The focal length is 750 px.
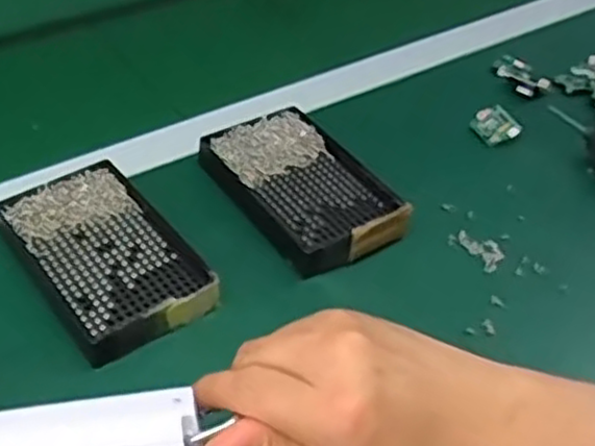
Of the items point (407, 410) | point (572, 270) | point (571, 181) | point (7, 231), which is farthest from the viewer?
point (571, 181)

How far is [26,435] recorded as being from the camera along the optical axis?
1.068 ft

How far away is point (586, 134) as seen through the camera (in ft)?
2.044

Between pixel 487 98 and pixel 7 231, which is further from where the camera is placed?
pixel 487 98

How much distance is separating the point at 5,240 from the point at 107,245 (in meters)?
0.066

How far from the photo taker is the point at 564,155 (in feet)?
2.019

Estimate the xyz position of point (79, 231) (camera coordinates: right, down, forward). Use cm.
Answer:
(-14.3, 0.6, 47.9)

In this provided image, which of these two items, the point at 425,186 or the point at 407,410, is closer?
the point at 407,410

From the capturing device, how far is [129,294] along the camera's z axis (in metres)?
0.450

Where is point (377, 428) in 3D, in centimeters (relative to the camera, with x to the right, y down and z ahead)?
(3.2, 8.4, 31.6)

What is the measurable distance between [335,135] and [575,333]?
21.2cm

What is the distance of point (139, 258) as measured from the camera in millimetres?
471

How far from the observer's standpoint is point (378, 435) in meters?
0.316

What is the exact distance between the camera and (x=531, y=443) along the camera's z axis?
33.8 centimetres

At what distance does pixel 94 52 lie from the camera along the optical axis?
0.652 meters

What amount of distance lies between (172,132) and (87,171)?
95 millimetres

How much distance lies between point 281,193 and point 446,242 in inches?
4.67

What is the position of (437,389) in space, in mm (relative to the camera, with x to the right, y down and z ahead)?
(60, 73, 342)

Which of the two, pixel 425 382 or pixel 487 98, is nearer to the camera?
pixel 425 382

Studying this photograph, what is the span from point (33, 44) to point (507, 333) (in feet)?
1.459

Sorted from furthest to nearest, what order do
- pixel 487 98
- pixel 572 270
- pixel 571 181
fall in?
pixel 487 98, pixel 571 181, pixel 572 270

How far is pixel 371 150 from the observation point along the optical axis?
56.6 centimetres

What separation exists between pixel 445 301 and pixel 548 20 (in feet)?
1.450
